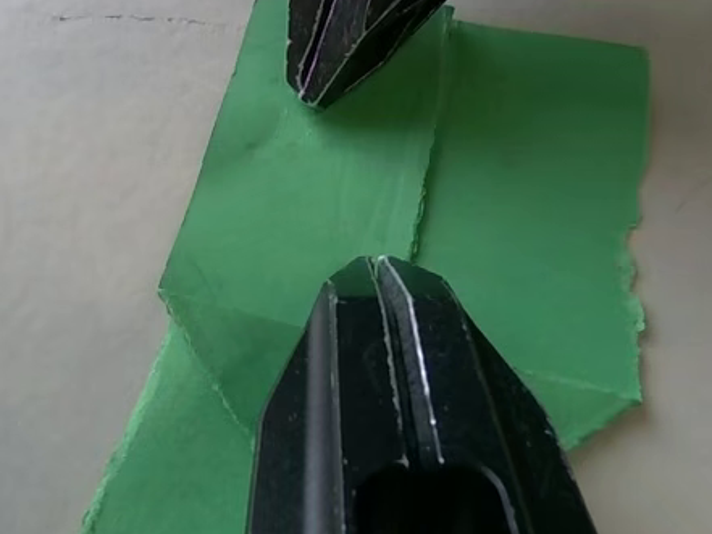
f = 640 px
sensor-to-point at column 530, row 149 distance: 5 in.
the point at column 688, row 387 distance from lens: 4 in.
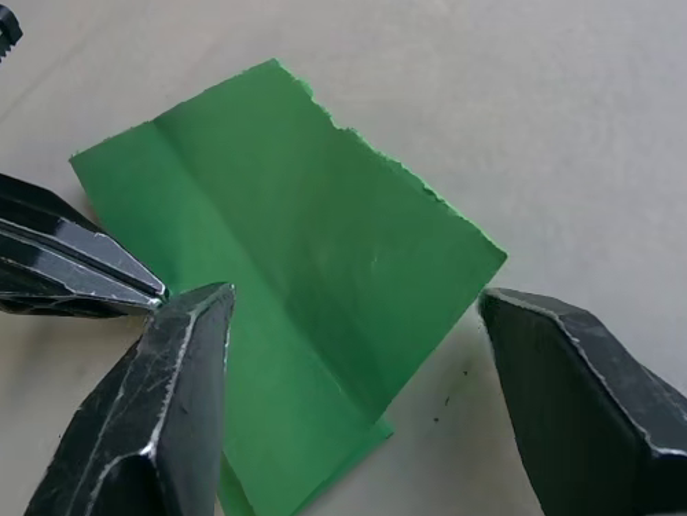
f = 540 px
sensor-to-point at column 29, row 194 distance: 5 in.
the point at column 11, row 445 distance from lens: 6 in.
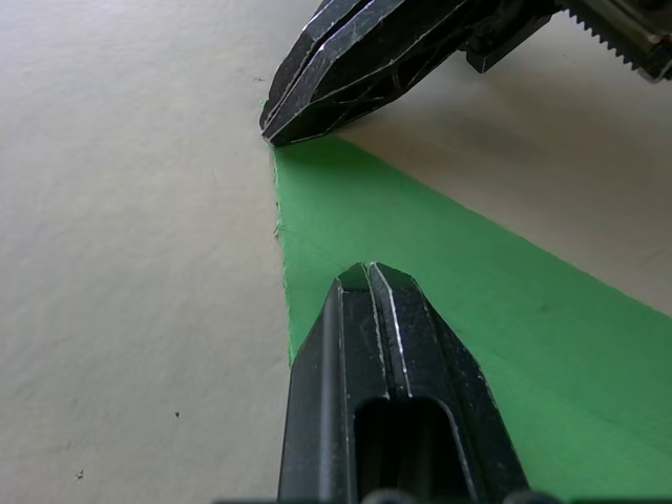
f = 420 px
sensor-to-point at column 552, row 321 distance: 4 in.
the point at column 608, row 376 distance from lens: 4 in.
